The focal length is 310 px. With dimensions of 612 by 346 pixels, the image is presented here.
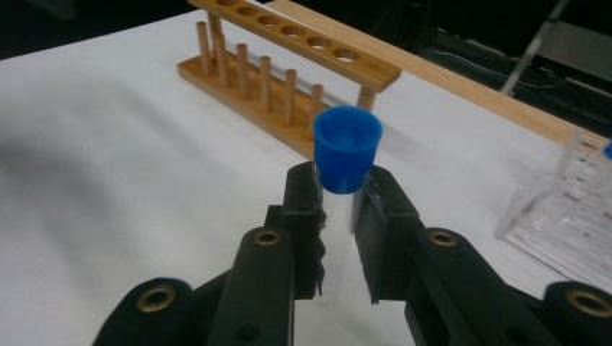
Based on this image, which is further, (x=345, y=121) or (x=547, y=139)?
(x=547, y=139)

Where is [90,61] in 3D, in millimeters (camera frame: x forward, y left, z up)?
(386, 267, 138)

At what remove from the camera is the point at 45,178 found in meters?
0.259

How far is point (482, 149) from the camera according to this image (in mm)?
333

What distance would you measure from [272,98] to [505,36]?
2.079m

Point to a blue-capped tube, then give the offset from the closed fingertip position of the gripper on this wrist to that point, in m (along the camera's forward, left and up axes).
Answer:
(345, 154), offset (-0.052, 0.001, 0.010)

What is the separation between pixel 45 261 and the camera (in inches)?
8.33

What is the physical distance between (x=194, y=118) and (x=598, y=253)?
0.366 meters

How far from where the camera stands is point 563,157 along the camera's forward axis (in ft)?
0.737

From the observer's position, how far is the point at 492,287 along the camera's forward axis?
0.176 feet

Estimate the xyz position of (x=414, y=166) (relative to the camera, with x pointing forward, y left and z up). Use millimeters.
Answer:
(306, -107, 6)

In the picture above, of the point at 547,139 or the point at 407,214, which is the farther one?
the point at 547,139

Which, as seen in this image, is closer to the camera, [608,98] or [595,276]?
[595,276]

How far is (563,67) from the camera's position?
66.58 inches

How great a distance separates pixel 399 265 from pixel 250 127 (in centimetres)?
27.0

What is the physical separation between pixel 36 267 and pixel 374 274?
23.9cm

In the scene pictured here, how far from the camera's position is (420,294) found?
6.9 centimetres

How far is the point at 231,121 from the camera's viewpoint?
329mm

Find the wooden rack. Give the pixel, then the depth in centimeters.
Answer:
[289,80], 26.7 centimeters
